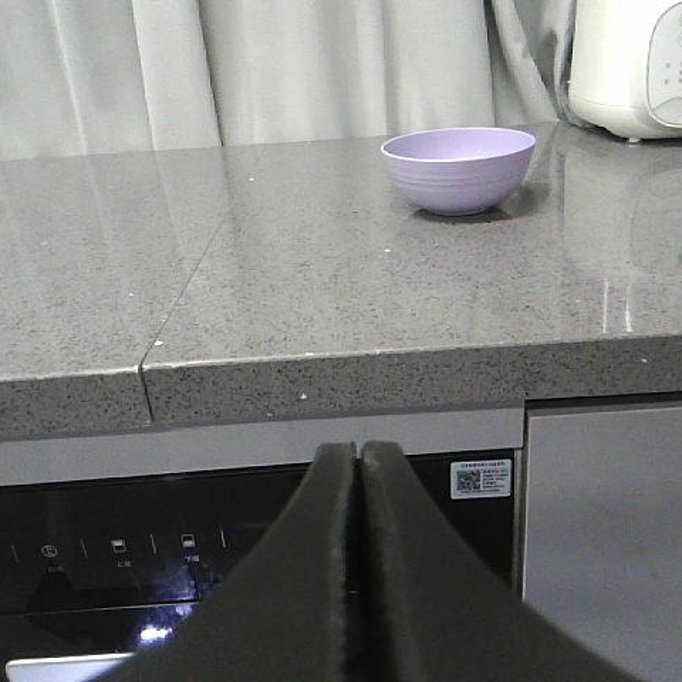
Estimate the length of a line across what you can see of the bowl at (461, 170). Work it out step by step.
Physical size ≈ 11.4 cm
Edge pixels: (391, 175), (527, 167)
Size in the image = sqrt((527 - 391)^2 + (175 - 167)^2) = 136 px
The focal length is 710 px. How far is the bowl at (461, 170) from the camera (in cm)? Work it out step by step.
Distance from the camera = focal length * physical size / size in the image = 710 * 11.4 / 136 = 59.5 cm
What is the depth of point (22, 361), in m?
0.429
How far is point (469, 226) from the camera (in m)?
0.602
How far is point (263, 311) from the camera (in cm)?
47.4
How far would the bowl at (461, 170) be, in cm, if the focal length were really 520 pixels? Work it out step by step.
Distance from the camera = focal length * physical size / size in the image = 520 * 11.4 / 136 = 43.6 cm
